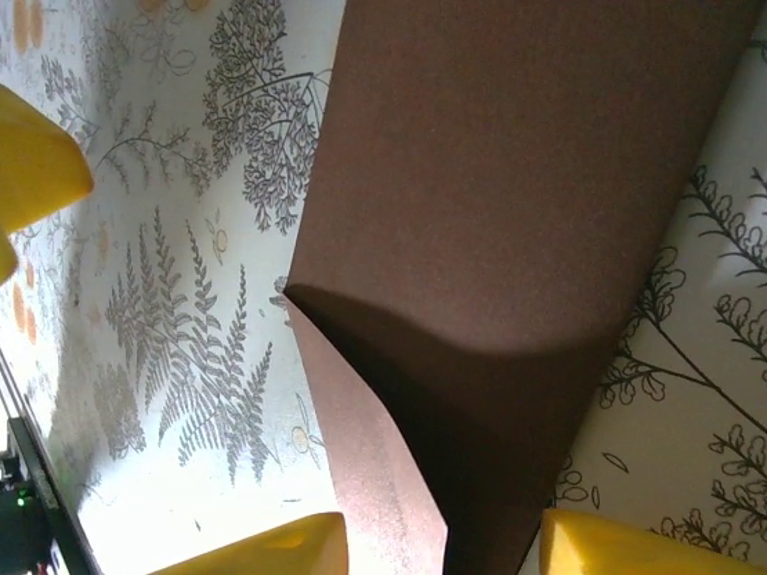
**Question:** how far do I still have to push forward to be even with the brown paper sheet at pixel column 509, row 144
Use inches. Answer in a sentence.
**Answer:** Projected onto the approach axis, the distance from the fingertips to the brown paper sheet at pixel column 509, row 144 comes to 1.4 inches.

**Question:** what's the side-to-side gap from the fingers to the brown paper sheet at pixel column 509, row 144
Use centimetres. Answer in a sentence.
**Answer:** Lining my fingers up with the brown paper sheet at pixel column 509, row 144 takes a sideways move of 1.2 centimetres right.

